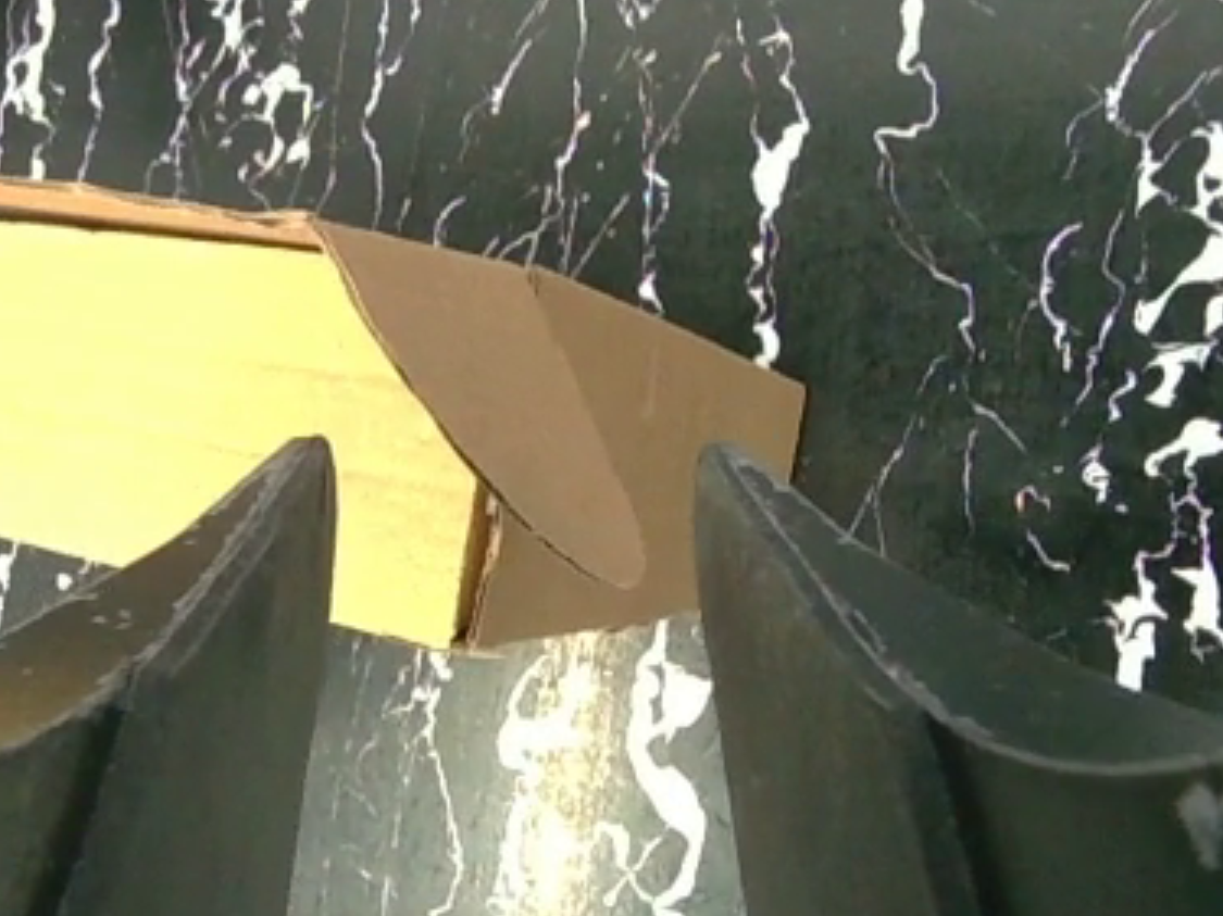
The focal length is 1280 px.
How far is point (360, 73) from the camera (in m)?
0.457
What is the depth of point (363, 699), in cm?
39.7
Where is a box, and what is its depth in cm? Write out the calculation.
Pixel: (30, 363)
Endpoints: (70, 552), (152, 199)
Size in the image = √((152 − 70)² + (552 − 199)²) = 362 px
Physical size ≈ 6.5 cm
Distance from the camera = focal length × physical size ÷ size in the image = 1280 × 6.5 ÷ 362 = 23.0 cm
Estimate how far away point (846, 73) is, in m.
0.382
